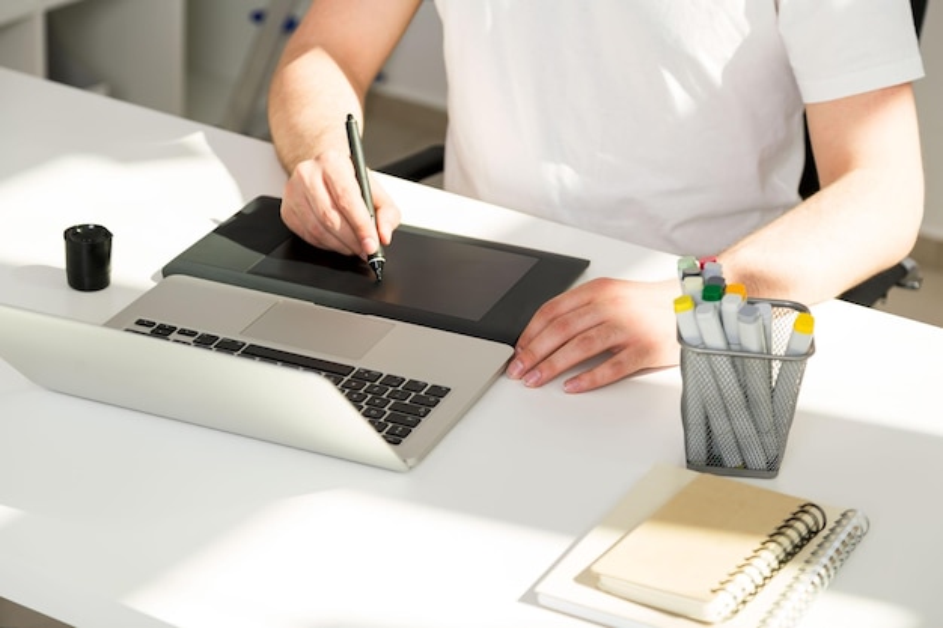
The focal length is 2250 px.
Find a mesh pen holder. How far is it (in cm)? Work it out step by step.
Pixel: (741, 401)
Endpoints: (711, 472), (785, 301)
Size in the image = sqrt((785 - 711)^2 + (472 - 301)^2) = 186 px
Physical size ≈ 14.0 cm
Distance from the camera = focal length * physical size / size in the image = 2250 * 14.0 / 186 = 169.4 cm
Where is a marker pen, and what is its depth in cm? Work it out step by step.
Pixel: (689, 390)
Endpoints: (686, 294), (698, 464)
Size in the image = sqrt((698 - 686)^2 + (464 - 294)^2) = 170 px
Physical size ≈ 13.0 cm
Distance from the camera = focal length * physical size / size in the image = 2250 * 13.0 / 170 = 172.1 cm
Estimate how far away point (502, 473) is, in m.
1.714
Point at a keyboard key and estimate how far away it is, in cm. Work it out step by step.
Pixel: (297, 360)
Endpoints: (243, 350), (353, 371)
Size in the image = sqrt((353 - 243)^2 + (371 - 350)^2) = 112 px
Physical size ≈ 9.0 cm
Distance from the camera = focal length * physical size / size in the image = 2250 * 9.0 / 112 = 180.8 cm
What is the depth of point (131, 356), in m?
1.702
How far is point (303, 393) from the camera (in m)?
1.656
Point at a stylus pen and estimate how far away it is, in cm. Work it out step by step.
Pixel: (365, 190)
Endpoints: (350, 113), (381, 280)
Size in the image = sqrt((381 - 350)^2 + (280 - 113)^2) = 170 px
Physical size ≈ 14.8 cm
Distance from the camera = focal length * physical size / size in the image = 2250 * 14.8 / 170 = 195.9 cm
